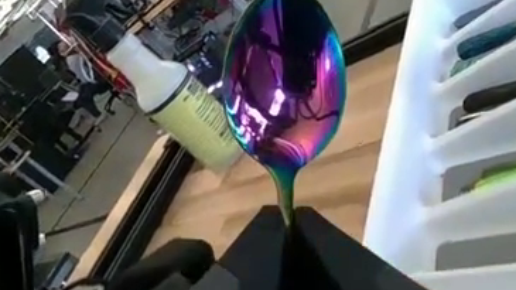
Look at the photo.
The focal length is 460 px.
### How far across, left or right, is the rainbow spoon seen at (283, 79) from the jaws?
Left: 0.2 cm.

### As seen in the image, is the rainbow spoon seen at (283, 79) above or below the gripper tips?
Above.

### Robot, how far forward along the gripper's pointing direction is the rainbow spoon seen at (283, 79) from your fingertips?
0.9 cm.

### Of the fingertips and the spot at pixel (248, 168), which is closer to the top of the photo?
The spot at pixel (248, 168).

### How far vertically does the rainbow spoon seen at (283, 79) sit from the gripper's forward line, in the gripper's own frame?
Up: 3.3 cm.

